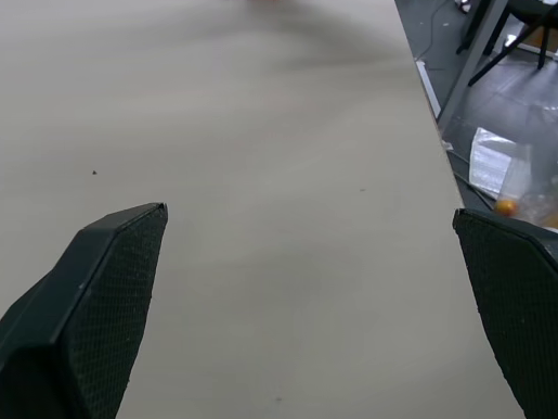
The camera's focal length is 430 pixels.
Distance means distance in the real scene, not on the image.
[INFO] d(point 511,382, point 133,308): 7 cm
[INFO] distance camera to point 548,232: 8 cm
[INFO] depth reading for point 349,60: 29 cm
